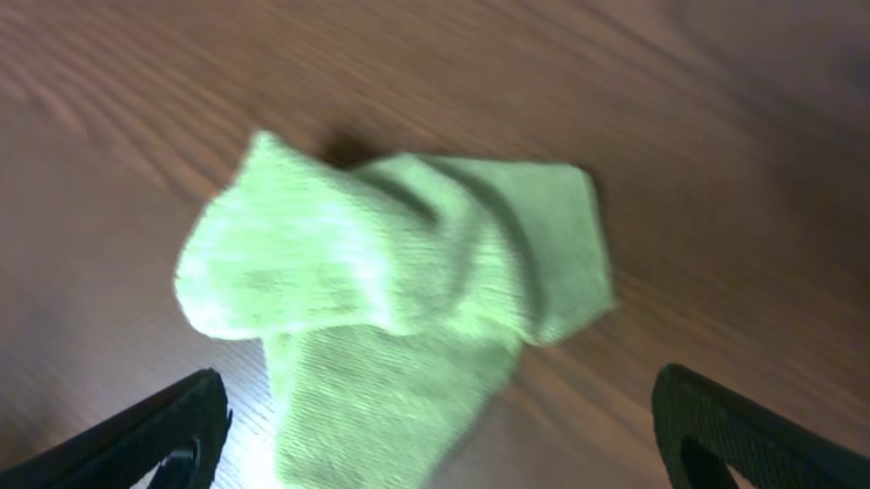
**Question:** How much more must the gripper move forward for its fingers to be level with the green cloth at (403,265)? Tell me briefly.
**Answer:** About 11.8 cm, forward only.

**Question:** Say whether the arm needs to shift left or right to align with the green cloth at (403,265). Tell me briefly.
**Answer:** Left!

